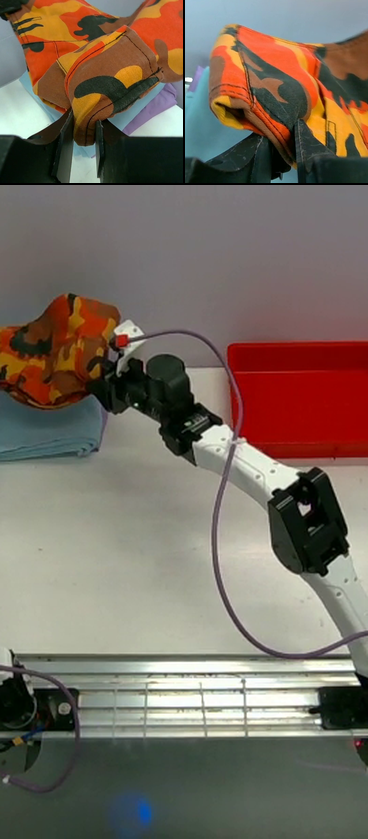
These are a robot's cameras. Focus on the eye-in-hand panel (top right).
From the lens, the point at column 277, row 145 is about 10.6 centimeters away.
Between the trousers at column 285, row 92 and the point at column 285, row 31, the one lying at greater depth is the point at column 285, row 31.
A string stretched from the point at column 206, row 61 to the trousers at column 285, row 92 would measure 32.2 centimeters.
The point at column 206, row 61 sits 41.9 centimeters from the camera.
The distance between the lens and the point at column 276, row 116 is 11.2 centimeters.
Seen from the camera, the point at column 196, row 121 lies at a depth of 34.4 centimeters.
